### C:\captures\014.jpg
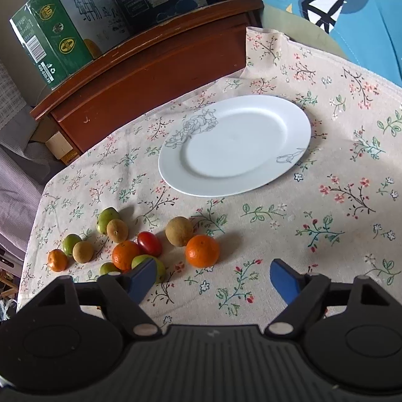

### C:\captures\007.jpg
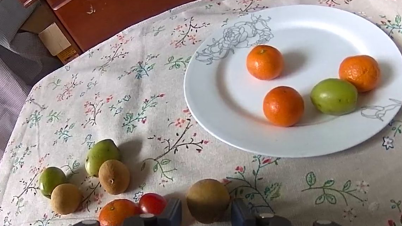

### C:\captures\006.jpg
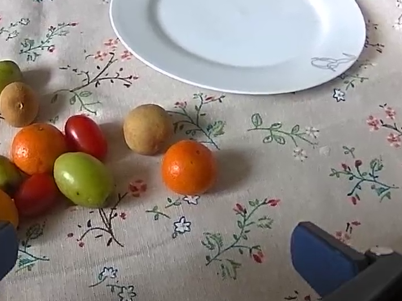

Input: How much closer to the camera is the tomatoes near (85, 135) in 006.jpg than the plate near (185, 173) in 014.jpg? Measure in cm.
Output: 4.1 cm.
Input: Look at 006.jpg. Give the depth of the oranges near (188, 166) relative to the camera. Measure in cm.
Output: 21.8 cm.
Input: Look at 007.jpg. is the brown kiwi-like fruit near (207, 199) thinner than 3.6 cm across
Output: Yep.
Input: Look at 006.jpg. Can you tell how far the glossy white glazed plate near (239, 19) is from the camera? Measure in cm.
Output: 32.8 cm.
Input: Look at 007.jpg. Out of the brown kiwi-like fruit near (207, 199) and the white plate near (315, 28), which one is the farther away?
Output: The white plate.
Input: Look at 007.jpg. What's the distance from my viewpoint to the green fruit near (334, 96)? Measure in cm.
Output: 16.6 cm.
